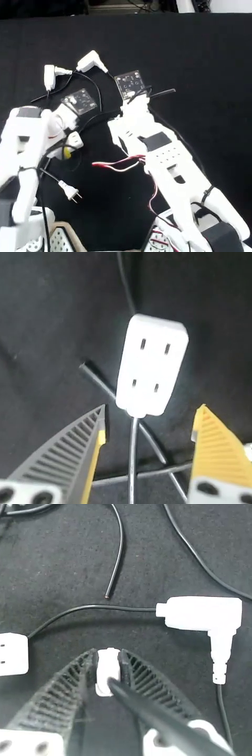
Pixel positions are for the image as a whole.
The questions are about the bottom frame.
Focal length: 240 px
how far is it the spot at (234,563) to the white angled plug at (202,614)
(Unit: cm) 6.4 centimetres
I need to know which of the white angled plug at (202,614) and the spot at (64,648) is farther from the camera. the spot at (64,648)
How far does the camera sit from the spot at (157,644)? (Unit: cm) 18.4 centimetres
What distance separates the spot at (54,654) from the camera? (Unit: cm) 18.8 centimetres
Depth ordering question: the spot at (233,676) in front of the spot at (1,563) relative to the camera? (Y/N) Y
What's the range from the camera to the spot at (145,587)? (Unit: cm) 19.4 centimetres
